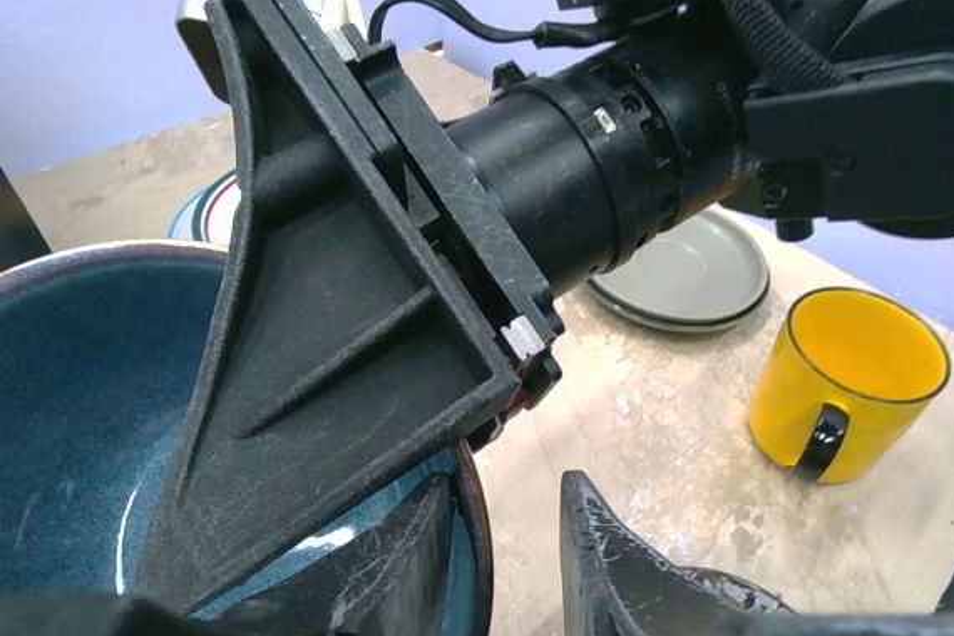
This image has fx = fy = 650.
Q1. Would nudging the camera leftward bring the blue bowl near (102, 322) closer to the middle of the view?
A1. Yes

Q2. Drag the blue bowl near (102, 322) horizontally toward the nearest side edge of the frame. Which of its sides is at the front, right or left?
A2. Left

